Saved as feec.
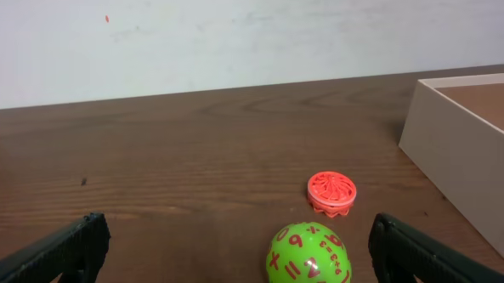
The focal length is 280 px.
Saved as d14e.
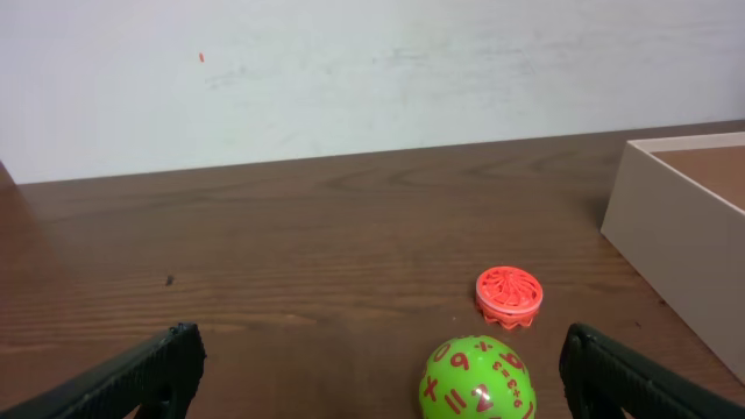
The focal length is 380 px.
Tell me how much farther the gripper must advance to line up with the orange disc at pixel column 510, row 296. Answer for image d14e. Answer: 0.168 metres
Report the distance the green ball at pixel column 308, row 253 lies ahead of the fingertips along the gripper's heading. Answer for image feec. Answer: 0.068 metres
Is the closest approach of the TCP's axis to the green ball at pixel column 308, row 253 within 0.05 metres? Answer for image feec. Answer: nope
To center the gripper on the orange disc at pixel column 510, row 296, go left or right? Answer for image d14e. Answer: right
